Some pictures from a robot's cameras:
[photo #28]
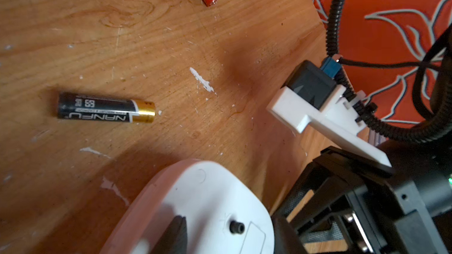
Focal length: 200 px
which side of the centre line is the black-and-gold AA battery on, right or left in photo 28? Left
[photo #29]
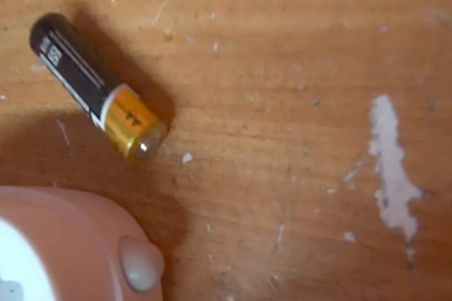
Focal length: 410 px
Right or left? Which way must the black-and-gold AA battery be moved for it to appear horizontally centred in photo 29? Right
